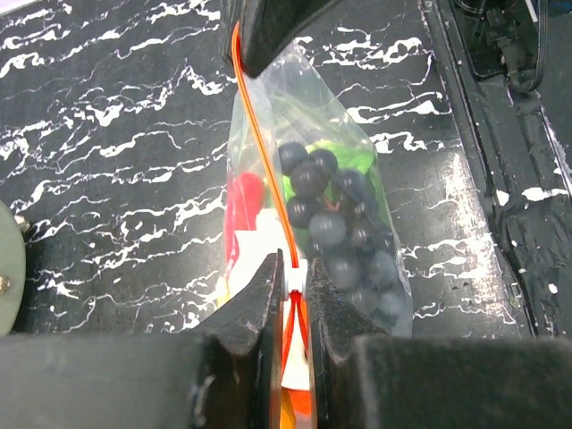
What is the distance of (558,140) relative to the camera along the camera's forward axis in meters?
0.36

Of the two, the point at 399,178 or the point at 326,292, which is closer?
the point at 326,292

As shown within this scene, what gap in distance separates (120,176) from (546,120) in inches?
18.98

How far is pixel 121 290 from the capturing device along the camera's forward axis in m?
0.46

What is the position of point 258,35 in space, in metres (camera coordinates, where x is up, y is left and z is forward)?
(0.068, 0.010, 0.147)

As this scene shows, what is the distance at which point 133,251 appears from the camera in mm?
463

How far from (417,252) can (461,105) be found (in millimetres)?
161

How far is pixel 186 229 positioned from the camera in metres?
0.45

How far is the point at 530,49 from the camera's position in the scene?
382 mm

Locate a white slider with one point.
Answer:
(294, 280)

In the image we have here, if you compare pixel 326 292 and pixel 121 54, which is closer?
pixel 326 292

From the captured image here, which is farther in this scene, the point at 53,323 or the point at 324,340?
the point at 53,323

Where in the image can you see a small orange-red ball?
[248, 195]

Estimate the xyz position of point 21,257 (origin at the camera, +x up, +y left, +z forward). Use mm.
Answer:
(-52, 316, 469)

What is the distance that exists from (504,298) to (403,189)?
0.14 meters

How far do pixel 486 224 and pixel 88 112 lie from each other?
0.51 metres

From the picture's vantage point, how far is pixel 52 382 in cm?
3.2

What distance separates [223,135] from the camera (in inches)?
18.25

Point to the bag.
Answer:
[323,197]

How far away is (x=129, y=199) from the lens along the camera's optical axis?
48.1 cm
